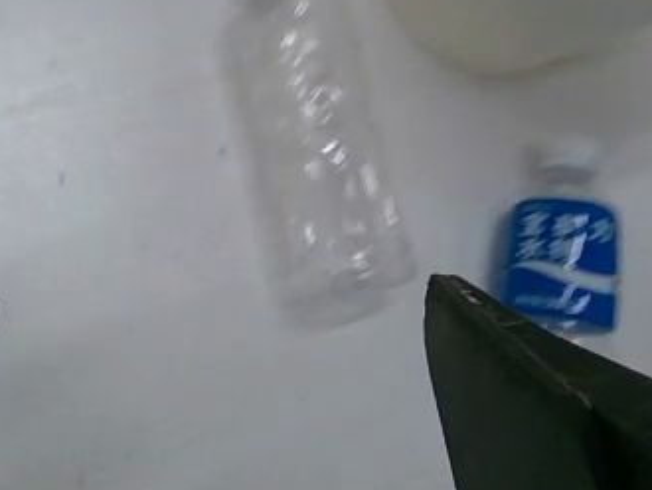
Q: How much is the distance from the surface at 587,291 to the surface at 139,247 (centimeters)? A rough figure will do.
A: Looks like 24 cm.
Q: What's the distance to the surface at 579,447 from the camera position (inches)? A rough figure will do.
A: The depth is 3 in.
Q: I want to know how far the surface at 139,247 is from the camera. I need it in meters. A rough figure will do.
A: 0.40 m.
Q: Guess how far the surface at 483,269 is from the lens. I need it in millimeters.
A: Approximately 491 mm.
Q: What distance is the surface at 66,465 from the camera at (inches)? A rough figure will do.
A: About 15 in.
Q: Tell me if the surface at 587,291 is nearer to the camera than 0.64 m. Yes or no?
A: Yes.
